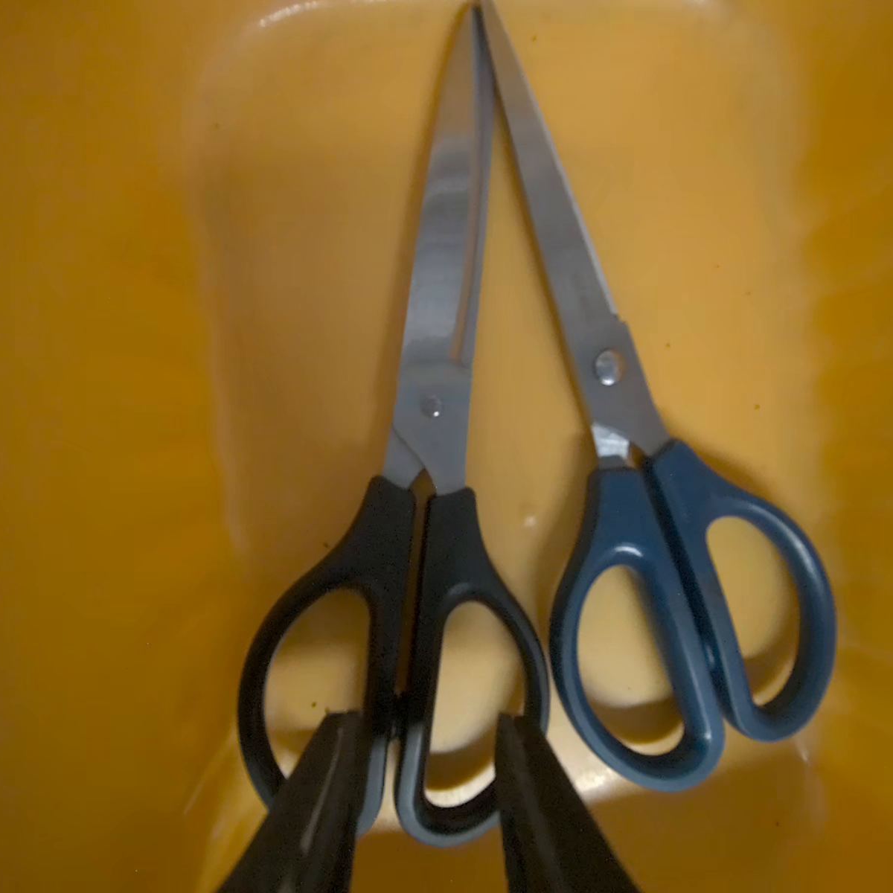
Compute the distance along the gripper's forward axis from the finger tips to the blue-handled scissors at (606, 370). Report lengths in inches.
approximately 2.0 in

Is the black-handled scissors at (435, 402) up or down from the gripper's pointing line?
up

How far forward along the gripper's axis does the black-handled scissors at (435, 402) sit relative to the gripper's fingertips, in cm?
approximately 4.3 cm

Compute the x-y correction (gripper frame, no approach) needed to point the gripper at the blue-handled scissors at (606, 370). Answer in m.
right: 0.042 m, up: 0.052 m

